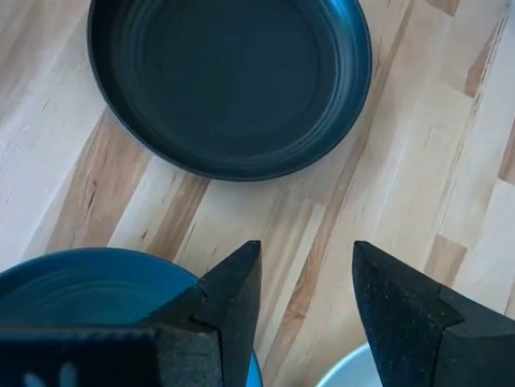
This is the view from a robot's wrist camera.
So is the dark teal plate near (90, 285) left of the fingers, or right of them?
Answer: left
Looking at the gripper, is the black plate near (233, 76) off to its left or its right?
Answer: left
Tell me whether the dark teal plate near (90, 285) is above or below the gripper axis in the wrist view, and how far.
Answer: down 7.1 centimetres
As viewed from the wrist camera, by how much is the black plate near (233, 76) above or below the gripper's line?
Answer: up 5.1 centimetres
How far ahead of the fingertips is the black plate near (233, 76), measured along the gripper's pointing direction?
Answer: ~17.9 centimetres
